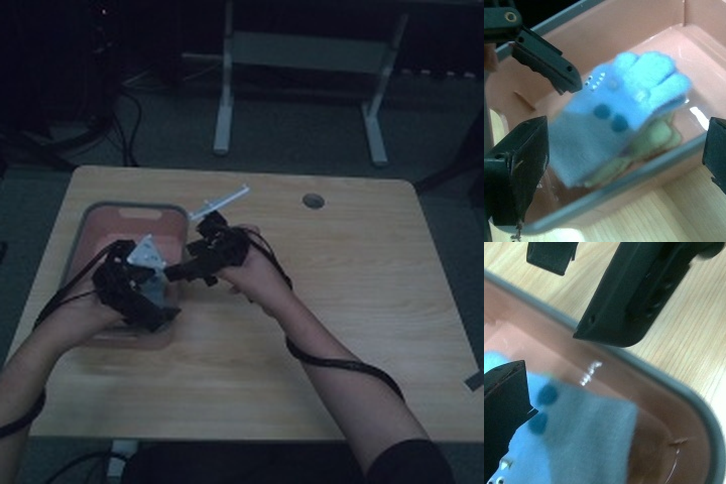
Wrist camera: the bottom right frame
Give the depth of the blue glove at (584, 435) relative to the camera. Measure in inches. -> 5.5 inches
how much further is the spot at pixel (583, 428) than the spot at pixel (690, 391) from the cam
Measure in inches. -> 1.0 inches
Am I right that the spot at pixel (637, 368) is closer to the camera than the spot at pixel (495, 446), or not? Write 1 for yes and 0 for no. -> 0
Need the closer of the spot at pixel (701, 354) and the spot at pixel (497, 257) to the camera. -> The spot at pixel (701, 354)
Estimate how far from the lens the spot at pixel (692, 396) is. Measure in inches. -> 4.5 inches
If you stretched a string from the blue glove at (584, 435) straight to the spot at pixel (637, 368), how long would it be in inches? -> 2.2 inches
